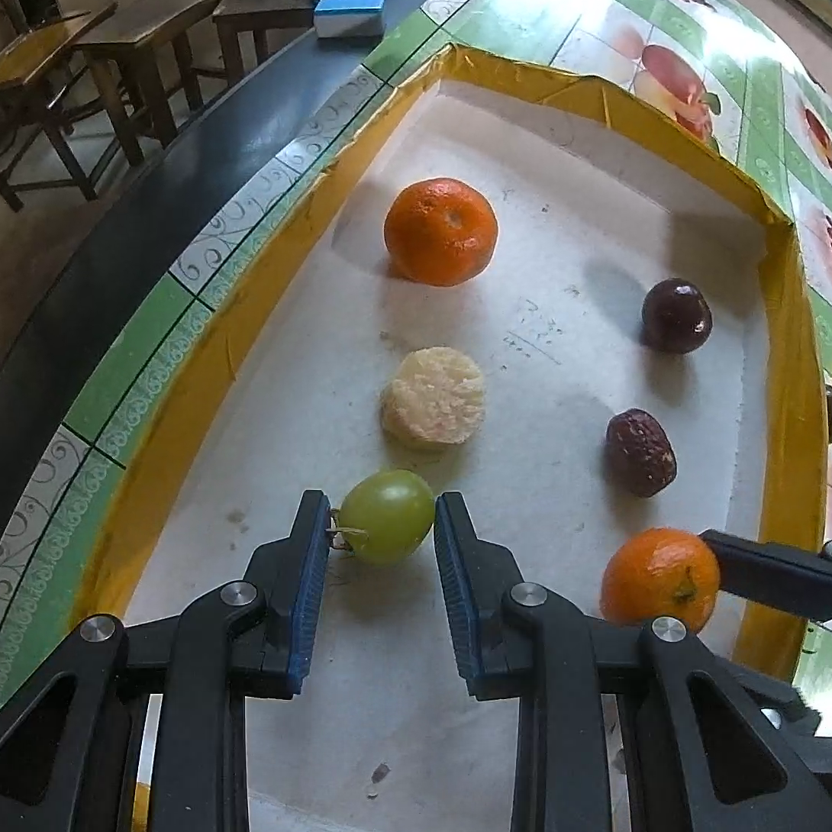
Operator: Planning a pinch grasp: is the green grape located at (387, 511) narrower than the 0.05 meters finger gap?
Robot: yep
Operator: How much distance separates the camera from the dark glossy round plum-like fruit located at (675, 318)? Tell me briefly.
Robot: Roughly 0.147 meters from the viewpoint.
